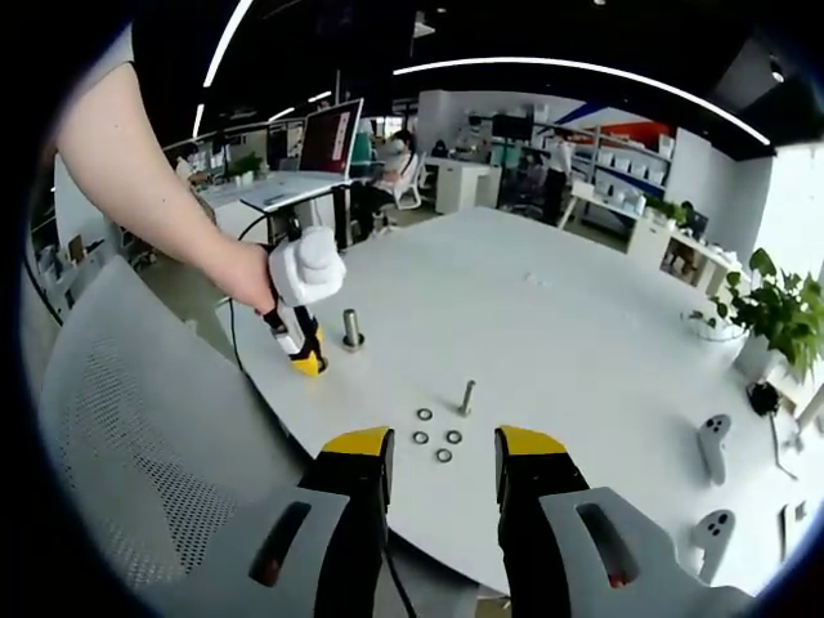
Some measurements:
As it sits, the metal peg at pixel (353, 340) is 0.063 m tall.
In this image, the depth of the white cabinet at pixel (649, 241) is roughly 2.319 m.
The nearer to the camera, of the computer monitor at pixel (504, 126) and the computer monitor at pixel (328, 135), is the computer monitor at pixel (328, 135).
